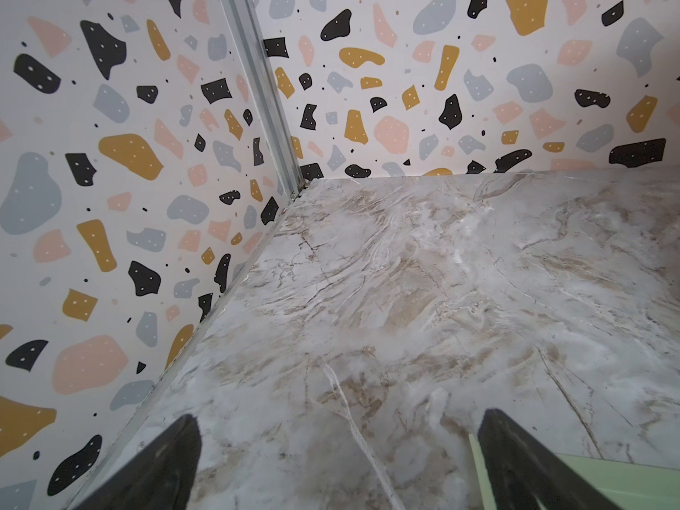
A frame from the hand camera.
Please say distance from gripper finger tip until the dustpan. Roughly 205 mm.
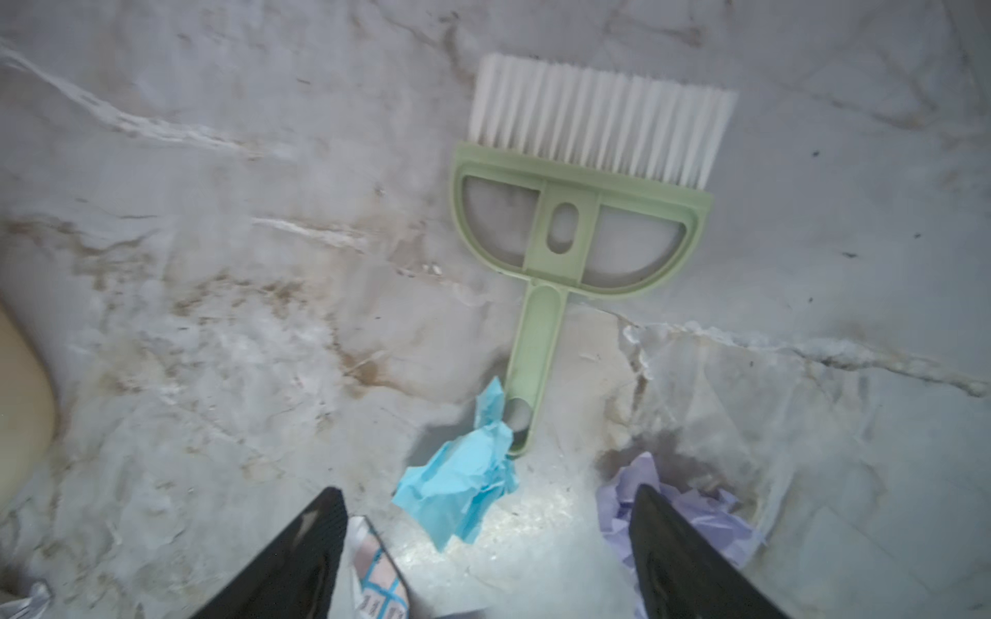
Please say distance from gripper finger tip until the light blue scrap. Roughly 86 mm.
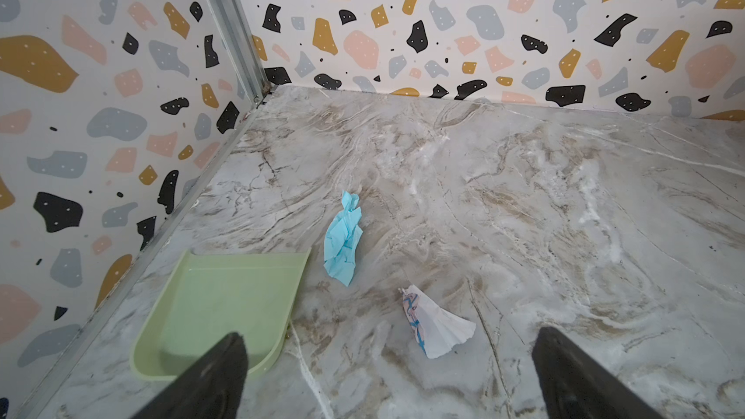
Please say distance from gripper finger tip until the light blue scrap. Roughly 217 mm.
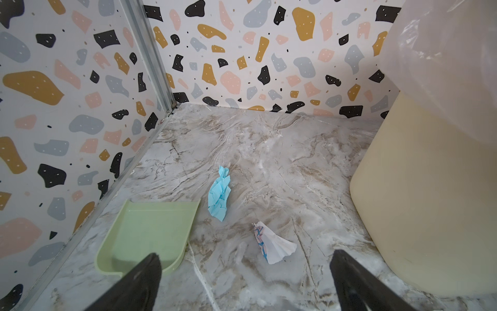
Please say distance from gripper finger tip until the light blue scrap. Roughly 219 mm.
